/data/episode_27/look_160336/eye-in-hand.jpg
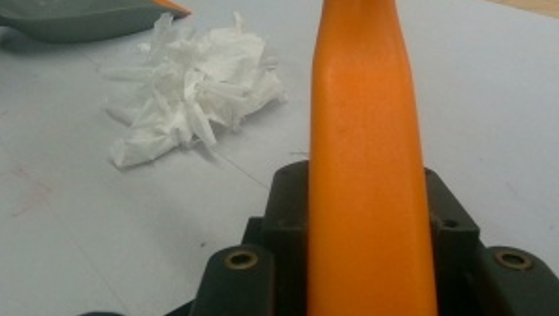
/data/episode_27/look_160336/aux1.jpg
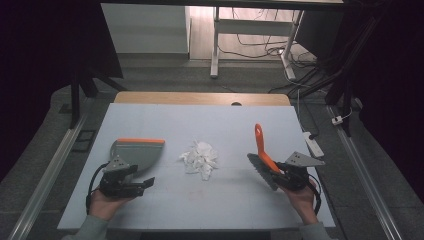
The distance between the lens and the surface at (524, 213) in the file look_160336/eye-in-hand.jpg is 20cm.
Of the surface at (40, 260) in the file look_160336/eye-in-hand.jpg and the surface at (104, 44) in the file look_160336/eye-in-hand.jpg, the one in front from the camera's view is the surface at (40, 260) in the file look_160336/eye-in-hand.jpg.
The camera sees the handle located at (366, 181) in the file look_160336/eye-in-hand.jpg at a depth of 8cm.
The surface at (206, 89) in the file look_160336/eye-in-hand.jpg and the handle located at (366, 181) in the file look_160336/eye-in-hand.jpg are 20cm apart.
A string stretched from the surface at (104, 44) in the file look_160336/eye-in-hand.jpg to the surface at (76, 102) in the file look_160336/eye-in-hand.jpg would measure 9cm.
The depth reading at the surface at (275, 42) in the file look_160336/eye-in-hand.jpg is 36cm.
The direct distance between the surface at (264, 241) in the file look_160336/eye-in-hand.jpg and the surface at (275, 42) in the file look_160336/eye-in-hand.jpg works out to 31cm.
